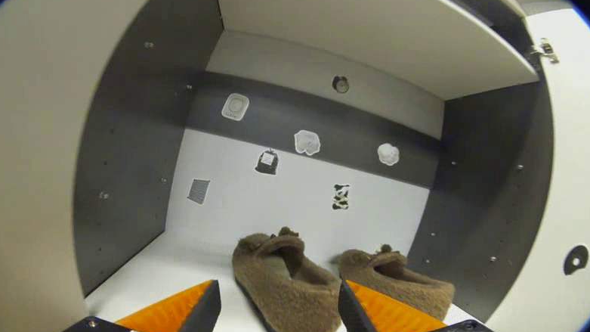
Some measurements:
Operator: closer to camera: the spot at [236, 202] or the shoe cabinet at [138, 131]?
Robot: shoe cabinet at [138, 131]
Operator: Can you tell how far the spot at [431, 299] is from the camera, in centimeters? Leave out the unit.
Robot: 17.6
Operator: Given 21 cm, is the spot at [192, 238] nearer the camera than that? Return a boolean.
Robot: false
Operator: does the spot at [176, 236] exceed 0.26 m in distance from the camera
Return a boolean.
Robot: true
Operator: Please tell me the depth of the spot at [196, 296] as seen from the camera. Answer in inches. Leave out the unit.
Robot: 4.2
